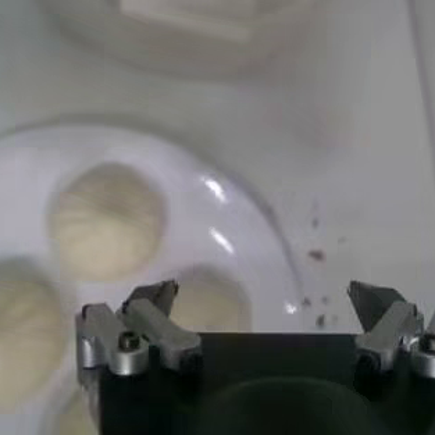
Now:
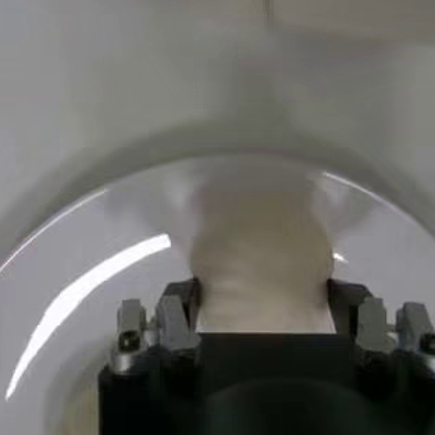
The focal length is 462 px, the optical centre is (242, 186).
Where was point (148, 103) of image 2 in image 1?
[46, 95]
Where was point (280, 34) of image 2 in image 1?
[147, 64]
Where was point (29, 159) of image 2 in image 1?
out of view
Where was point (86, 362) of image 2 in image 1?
out of view
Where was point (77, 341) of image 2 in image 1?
out of view
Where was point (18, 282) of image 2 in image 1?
out of view
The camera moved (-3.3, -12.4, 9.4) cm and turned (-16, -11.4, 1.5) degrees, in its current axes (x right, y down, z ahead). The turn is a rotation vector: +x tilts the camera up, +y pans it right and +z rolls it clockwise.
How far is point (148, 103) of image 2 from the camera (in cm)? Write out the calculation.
Match in image 1: (46, 95)
Lens distortion: small
With the camera's turn undone = (46, 95) rotated by (16, 11.4, -1.5) degrees = (130, -36)
Shift in y = -36 - 103 = -139 px
Pixels from centre = -36 - 186 = -222 px
Depth = (focal length · move down - pixels from centre · move ahead) / shift = (462 · (-12.4) - (-222) · 9.4) / (-139) = (-5728.8 - (-2086.8)) / (-139) = -3642 / (-139) = 26.2 cm
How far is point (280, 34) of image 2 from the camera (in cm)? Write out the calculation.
Match in image 1: (147, 64)
Lens distortion: small
With the camera's turn undone = (147, 64) rotated by (16, 11.4, -1.5) degrees = (230, -83)
Shift in y = -83 - 34 = -117 px
Pixels from centre = -83 - 186 = -269 px
Depth = (focal length · move down - pixels from centre · move ahead) / shift = (462 · (-12.4) - (-269) · 9.4) / (-117) = (-5728.8 - (-2528.6)) / (-117) = -3200.2 / (-117) = 27.4 cm
